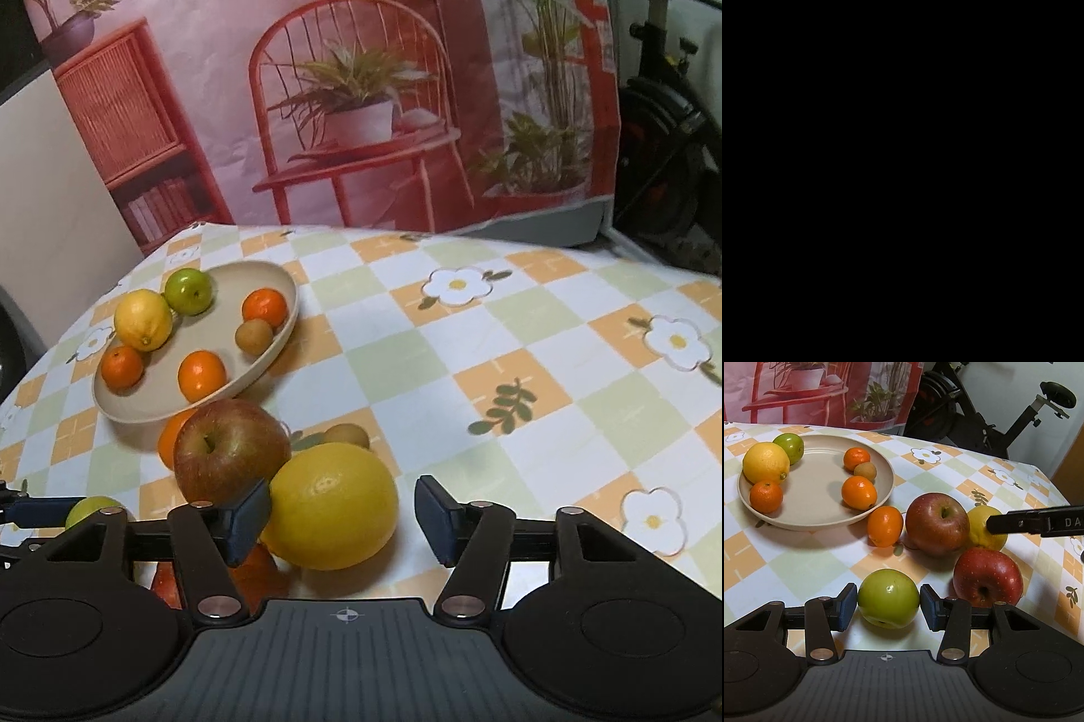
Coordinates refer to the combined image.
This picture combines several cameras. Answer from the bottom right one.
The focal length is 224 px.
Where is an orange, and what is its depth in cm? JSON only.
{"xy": [885, 525], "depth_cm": 21.1}
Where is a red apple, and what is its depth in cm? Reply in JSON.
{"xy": [986, 576], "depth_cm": 17.6}
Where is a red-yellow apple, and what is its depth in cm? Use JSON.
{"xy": [936, 524], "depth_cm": 19.8}
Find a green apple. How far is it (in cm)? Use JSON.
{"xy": [888, 597], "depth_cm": 13.6}
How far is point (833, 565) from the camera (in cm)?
20.6
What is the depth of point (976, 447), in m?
1.179
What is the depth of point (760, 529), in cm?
21.2
